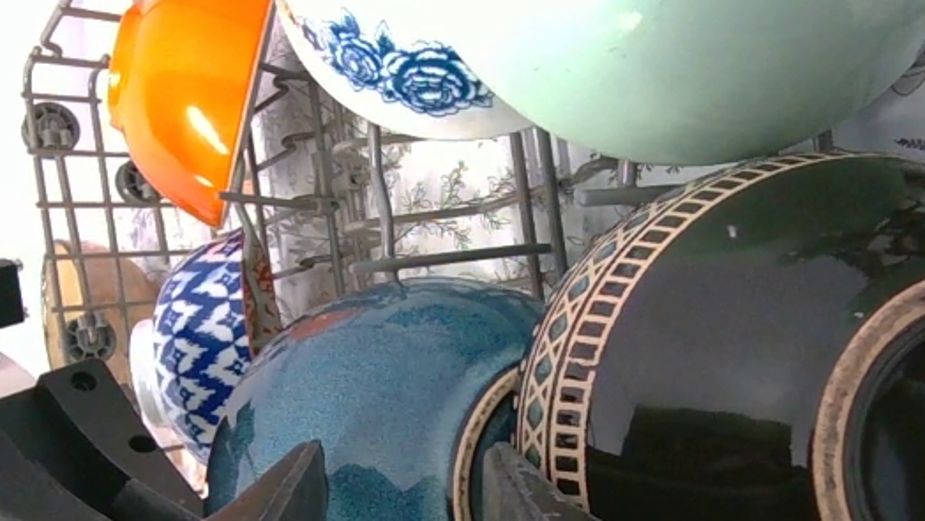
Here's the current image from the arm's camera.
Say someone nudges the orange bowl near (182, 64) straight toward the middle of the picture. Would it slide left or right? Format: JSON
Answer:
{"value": "right"}
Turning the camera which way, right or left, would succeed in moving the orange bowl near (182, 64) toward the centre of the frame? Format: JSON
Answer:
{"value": "left"}
